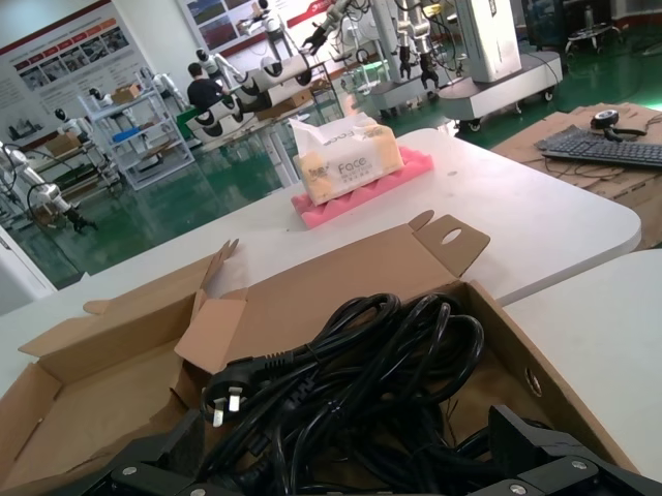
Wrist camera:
Quick check: how far is the three-pin plug at pixel [233, 388] from the spot at [642, 35]? I need it in cm. -> 364.0 centimetres
distance from camera to the three-pin plug at pixel [233, 388]? I need it in cm. -> 28.2 centimetres
I'm checking: the spot at [642, 35] further than 200 centimetres from the camera? (yes/no) -> yes
